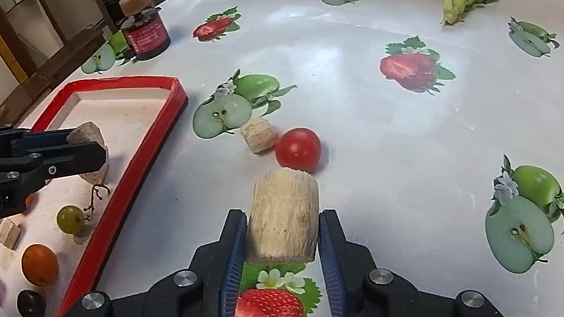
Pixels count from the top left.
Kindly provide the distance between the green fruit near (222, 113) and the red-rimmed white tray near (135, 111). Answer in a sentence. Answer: The estimated distance from the red-rimmed white tray near (135, 111) to the green fruit near (222, 113) is 4.3 in.
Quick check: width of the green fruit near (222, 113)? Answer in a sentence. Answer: Width-wise, the green fruit near (222, 113) comes in at 2.3 in.
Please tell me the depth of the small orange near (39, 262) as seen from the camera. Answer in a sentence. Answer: By my estimate, the small orange near (39, 262) is 7.2 in from the camera.
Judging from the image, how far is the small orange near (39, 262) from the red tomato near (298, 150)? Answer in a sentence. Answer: The distance from the small orange near (39, 262) to the red tomato near (298, 150) is 9.0 in.
